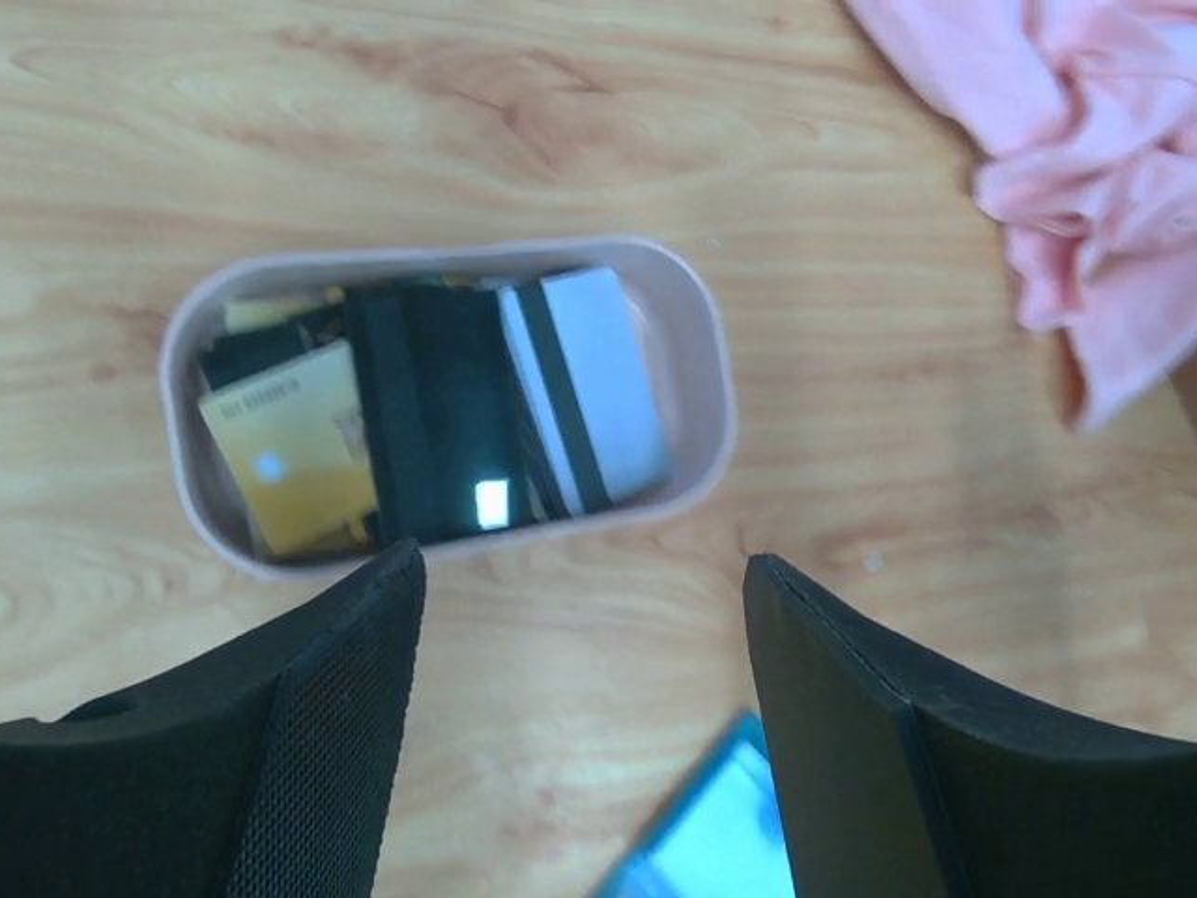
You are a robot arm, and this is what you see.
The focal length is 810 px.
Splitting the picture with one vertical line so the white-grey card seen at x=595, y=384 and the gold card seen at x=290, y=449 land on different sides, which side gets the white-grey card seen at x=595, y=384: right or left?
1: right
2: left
1
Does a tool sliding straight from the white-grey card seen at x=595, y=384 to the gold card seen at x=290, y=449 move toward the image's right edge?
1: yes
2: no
2
